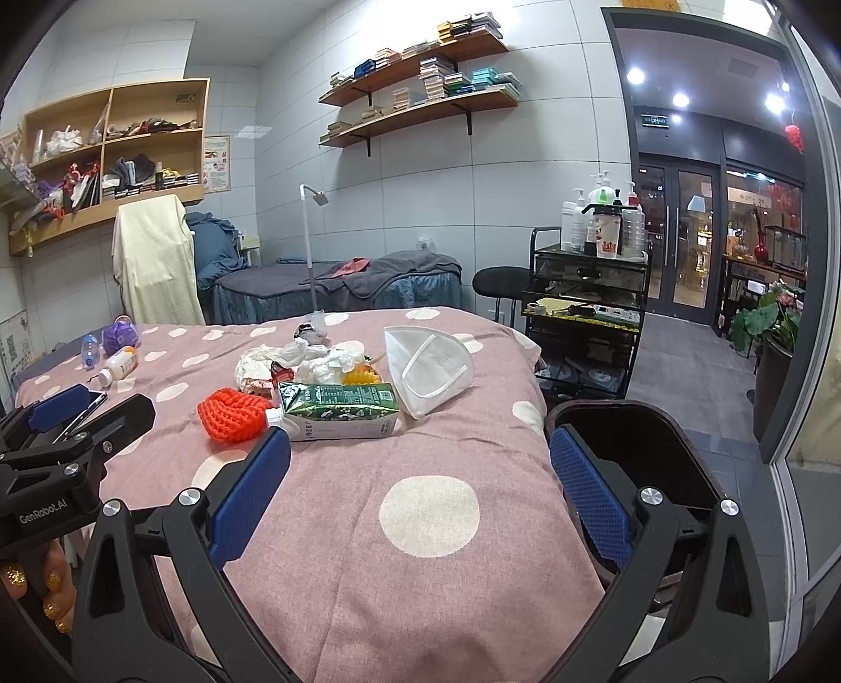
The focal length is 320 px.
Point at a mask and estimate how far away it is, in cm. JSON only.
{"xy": [430, 366], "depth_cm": 36.6}
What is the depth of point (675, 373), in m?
1.996
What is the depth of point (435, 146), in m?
1.437
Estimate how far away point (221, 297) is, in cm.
182.0
